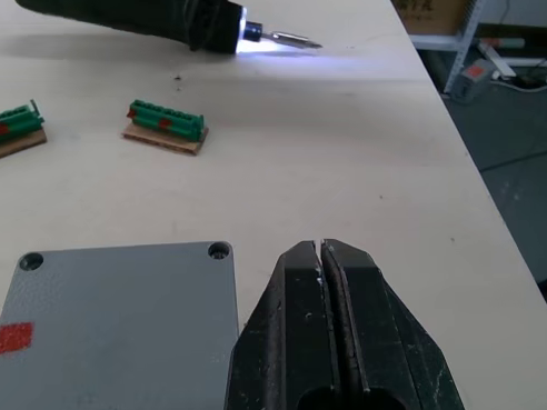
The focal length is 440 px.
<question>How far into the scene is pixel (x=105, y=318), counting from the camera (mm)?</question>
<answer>133 millimeters or so.</answer>
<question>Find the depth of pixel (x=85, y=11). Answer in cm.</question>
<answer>33.5 centimeters from the camera.</answer>
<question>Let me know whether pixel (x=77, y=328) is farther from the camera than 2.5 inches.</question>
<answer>yes</answer>
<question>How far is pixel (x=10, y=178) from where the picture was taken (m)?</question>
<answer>Approximately 0.249 meters.</answer>
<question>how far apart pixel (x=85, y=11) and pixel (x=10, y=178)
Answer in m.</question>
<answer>Estimated: 0.158 meters.</answer>
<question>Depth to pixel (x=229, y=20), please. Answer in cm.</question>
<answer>Its depth is about 33.2 centimeters.</answer>
